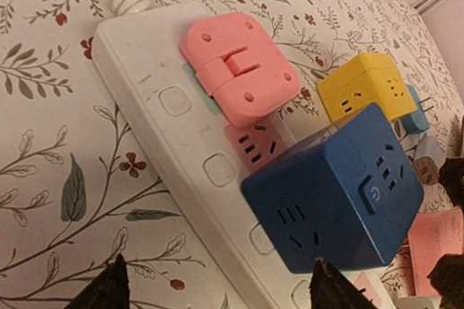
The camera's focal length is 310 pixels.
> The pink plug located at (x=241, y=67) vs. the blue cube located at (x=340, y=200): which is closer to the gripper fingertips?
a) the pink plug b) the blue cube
b
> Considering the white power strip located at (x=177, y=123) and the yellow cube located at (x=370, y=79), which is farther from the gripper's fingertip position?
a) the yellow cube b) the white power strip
a
